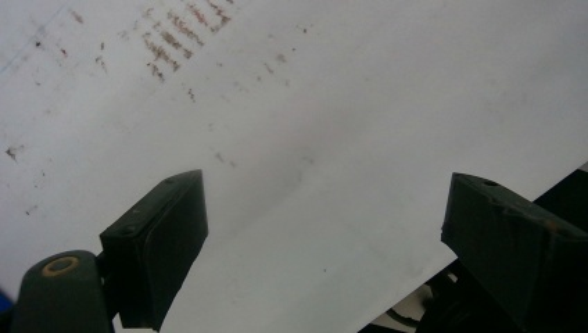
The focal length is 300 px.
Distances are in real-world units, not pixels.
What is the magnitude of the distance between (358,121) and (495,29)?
0.103 metres

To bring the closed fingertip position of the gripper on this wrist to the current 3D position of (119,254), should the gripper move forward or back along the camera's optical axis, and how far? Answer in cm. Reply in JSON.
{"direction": "back", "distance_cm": 5.0}

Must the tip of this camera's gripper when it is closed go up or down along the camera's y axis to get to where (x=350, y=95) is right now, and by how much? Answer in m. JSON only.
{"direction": "up", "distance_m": 0.054}

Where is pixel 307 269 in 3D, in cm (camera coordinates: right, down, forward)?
(0.9, 7.4, 21.7)

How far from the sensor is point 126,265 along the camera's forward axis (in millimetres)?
64

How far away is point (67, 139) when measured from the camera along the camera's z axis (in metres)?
0.203

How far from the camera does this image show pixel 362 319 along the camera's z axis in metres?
0.222

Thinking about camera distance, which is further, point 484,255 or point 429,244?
point 429,244

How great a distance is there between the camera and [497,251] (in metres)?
0.075

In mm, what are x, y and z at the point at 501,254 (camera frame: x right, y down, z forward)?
(51, 21, 73)

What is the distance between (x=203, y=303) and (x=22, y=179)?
15.3 centimetres

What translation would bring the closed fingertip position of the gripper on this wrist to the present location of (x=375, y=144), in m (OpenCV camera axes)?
(0.045, -0.022, 0.088)

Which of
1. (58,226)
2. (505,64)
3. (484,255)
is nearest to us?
(484,255)

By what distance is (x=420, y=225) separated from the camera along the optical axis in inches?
8.28

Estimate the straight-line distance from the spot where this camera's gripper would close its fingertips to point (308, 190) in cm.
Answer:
9.4

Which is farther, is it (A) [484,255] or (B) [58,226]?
(B) [58,226]

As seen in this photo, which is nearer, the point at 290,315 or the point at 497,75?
the point at 497,75

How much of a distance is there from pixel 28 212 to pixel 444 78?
0.301 meters

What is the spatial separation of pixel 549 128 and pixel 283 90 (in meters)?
0.179

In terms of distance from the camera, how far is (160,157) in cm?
20.5

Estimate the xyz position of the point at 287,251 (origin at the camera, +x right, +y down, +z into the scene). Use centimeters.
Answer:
(-0.5, 6.0, 21.5)

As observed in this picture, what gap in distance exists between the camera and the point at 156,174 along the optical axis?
20.6cm

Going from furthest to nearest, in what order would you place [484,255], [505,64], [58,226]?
1. [58,226]
2. [505,64]
3. [484,255]

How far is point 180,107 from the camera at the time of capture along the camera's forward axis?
0.653 ft

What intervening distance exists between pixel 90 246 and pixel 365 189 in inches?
7.89

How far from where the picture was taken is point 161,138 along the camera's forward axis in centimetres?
20.2

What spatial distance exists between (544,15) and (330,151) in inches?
6.24
